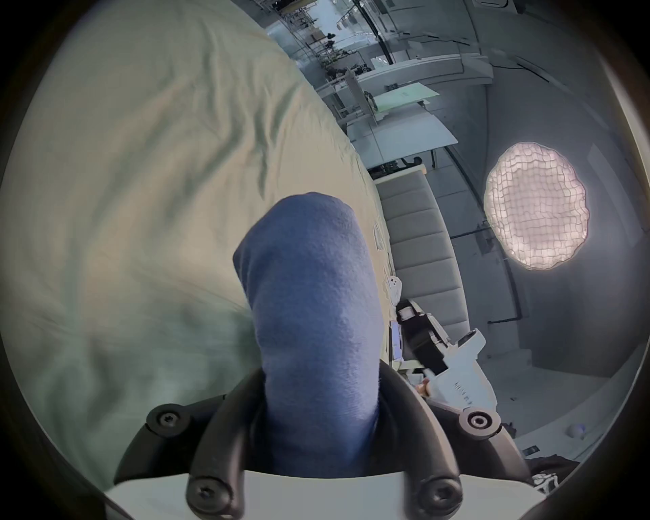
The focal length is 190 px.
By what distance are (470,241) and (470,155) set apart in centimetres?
382.3

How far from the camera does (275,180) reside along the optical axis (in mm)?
262

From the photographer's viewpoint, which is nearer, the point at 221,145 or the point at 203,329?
the point at 203,329

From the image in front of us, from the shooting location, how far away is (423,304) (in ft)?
2.871

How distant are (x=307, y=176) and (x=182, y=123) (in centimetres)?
25.8

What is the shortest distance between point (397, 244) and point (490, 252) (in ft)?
20.490

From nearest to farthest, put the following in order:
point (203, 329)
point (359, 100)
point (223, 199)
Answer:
point (203, 329)
point (223, 199)
point (359, 100)

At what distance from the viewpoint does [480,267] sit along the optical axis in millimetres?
4874

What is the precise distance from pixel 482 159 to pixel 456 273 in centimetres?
817.6

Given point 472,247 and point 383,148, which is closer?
point 383,148

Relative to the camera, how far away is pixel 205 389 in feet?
0.366

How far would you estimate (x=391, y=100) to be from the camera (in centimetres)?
284.8

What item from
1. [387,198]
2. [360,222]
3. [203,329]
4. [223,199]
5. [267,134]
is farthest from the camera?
[387,198]

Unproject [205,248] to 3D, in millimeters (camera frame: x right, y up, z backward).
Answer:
(-105, 10, -149)

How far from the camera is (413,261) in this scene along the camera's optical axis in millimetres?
964

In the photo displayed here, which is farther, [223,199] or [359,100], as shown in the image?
[359,100]

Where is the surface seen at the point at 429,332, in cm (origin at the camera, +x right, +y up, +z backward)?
(14.9, -10.4, -23.9)

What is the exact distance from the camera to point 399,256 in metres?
1.016

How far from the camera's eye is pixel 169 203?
0.121m

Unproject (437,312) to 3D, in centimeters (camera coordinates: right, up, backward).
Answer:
(55.7, -25.9, -82.8)

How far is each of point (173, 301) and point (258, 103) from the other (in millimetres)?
340

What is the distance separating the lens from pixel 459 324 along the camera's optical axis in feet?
2.505

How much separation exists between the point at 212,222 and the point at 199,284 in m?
0.060
